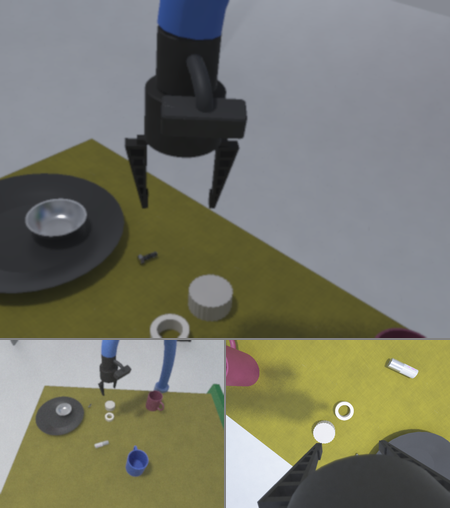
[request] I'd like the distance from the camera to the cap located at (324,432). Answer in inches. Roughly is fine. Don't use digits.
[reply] thirteen inches
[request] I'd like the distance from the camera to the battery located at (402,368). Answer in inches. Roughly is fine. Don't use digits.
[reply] eleven inches
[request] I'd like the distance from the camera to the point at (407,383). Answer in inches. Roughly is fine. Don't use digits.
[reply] thirteen inches
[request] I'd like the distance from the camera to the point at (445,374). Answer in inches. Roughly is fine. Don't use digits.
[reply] twelve inches
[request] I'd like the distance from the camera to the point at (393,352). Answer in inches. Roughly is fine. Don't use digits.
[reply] twelve inches
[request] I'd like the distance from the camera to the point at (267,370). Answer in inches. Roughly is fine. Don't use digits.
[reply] twelve inches
